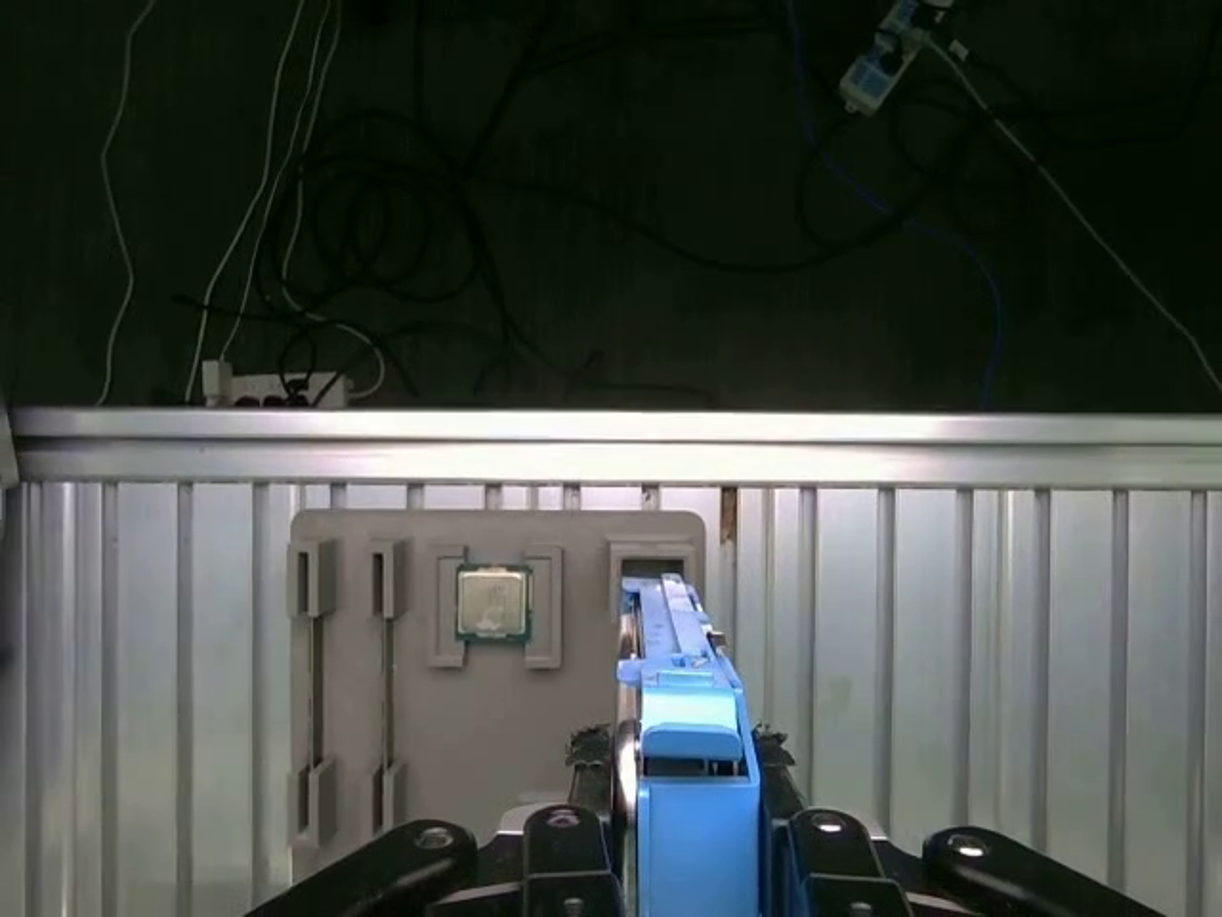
Is the processor chip's width under 80mm?
yes
Tell me how far into the scene the processor chip sits, measured from the camera. Tell me briefly.
Maybe 366mm.
What's the distance to the white power strip seen at x=226, y=390 from the camera position? Tell me briefly.
It's about 1212mm away.
